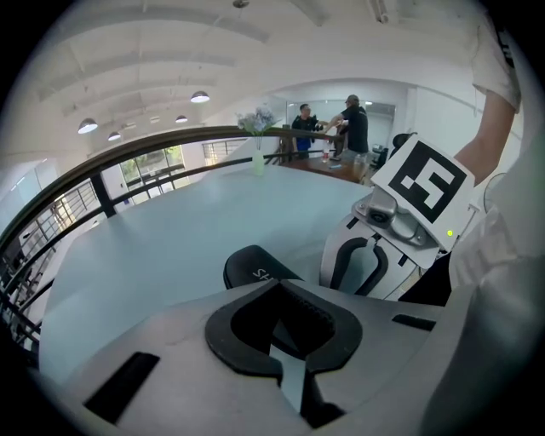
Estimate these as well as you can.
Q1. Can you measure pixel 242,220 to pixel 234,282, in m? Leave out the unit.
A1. 0.180

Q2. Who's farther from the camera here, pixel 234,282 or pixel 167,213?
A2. pixel 167,213

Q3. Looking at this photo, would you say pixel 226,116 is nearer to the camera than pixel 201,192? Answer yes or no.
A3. no

